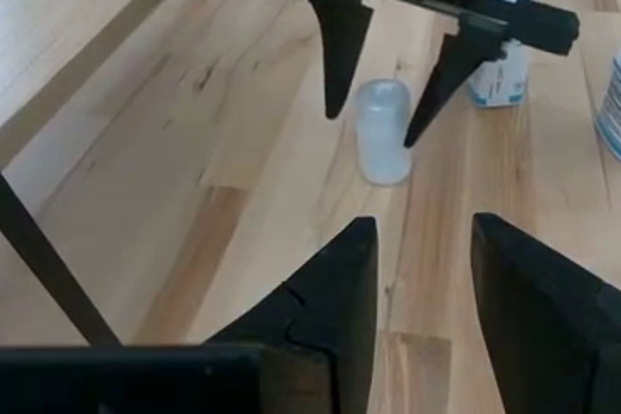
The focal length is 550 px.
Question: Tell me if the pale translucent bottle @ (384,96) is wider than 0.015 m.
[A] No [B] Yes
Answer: [B] Yes

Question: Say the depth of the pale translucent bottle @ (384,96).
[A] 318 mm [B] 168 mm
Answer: [A] 318 mm

